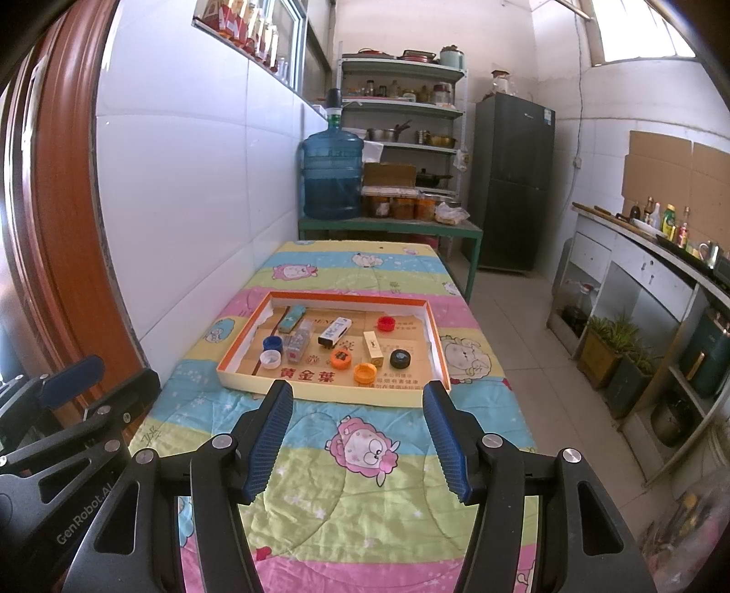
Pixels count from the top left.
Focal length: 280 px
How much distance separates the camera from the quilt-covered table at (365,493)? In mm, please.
236 mm.

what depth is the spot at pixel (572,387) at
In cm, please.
101.7 cm.

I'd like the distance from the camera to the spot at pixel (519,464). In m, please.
0.063 m.

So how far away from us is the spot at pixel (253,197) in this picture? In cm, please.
66.2 cm.

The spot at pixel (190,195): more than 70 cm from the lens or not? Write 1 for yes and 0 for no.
0

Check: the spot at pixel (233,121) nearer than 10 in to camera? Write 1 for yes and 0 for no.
0

